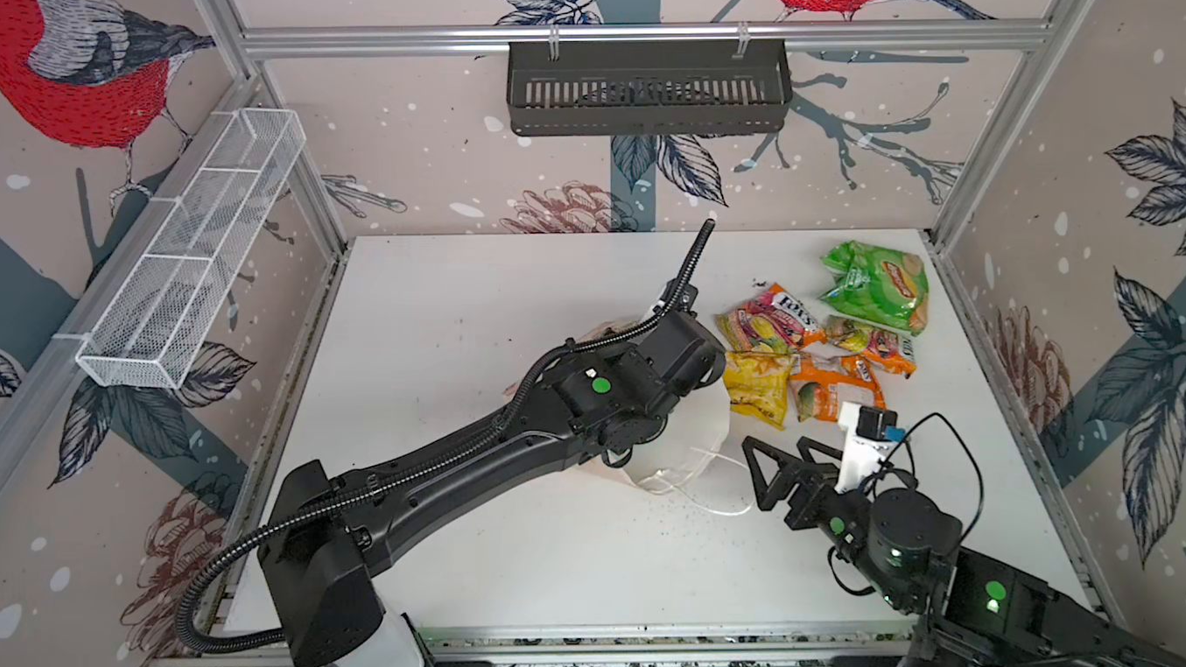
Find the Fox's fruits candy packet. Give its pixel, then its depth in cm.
(777, 319), 106.2 cm
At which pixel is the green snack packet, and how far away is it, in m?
(887, 284), 1.043 m
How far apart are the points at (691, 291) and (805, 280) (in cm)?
56.3
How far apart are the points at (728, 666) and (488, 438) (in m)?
0.52
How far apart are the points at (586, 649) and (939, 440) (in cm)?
59.8
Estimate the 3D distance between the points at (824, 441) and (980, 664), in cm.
43.9
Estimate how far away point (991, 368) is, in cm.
110.1
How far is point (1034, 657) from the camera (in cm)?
51.5
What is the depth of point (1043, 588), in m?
0.55
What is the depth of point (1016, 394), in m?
1.05
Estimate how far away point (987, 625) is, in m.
0.53
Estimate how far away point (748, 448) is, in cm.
69.3
